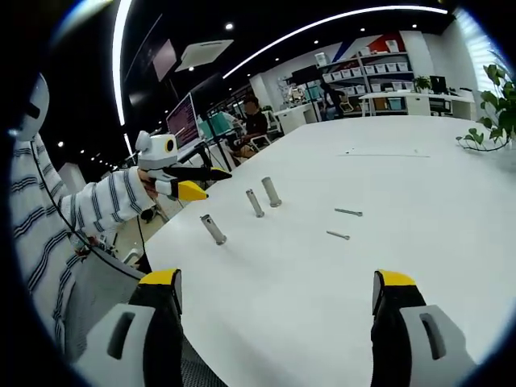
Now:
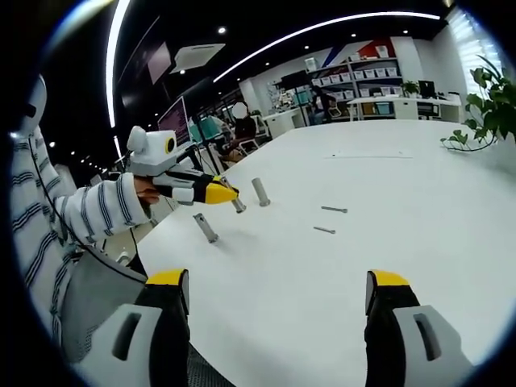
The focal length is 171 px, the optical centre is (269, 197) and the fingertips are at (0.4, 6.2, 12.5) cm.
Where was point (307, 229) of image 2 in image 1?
[319, 232]
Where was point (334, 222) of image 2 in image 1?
[347, 226]
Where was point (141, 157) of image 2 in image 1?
[145, 155]
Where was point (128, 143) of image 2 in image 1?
[136, 144]
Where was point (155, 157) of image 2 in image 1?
[155, 154]
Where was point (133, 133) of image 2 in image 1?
[140, 135]
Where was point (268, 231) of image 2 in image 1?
[278, 234]
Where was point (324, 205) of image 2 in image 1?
[338, 208]
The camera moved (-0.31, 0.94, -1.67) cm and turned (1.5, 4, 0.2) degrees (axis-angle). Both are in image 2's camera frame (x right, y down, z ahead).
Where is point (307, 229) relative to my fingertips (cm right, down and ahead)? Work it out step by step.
In image 1: (319, 232)
Lens distortion: small
Corrected for the turn = (319, 232) rotated by (-1.5, -4, -0.2) degrees = (307, 236)
Shift in y = 236 − 229 = 7 px, too small to triangulate
Estimated depth ≈ 28.3 cm
Right of the camera ≈ 6.5 cm
Down from the camera ≈ 5.4 cm
Offset = (right, down, depth) − fingertips = (6.5, 5.4, 28.3) − (0.4, 6.2, 12.5) = (6.1, -0.8, 15.8) cm
Between the fingers? no
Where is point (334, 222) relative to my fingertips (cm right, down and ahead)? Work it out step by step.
In image 1: (347, 226)
Lens distortion: small
Corrected for the turn = (347, 226) rotated by (-1.5, -4, -0.2) degrees = (333, 229)
Shift in y = 229 − 222 = 7 px, too small to triangulate
Estimated depth ≈ 27.1 cm
Right of the camera ≈ 10.8 cm
Down from the camera ≈ 4.3 cm
Offset = (right, down, depth) − fingertips = (10.8, 4.3, 27.1) − (0.4, 6.2, 12.5) = (10.4, -1.9, 14.6) cm
Between the fingers? no
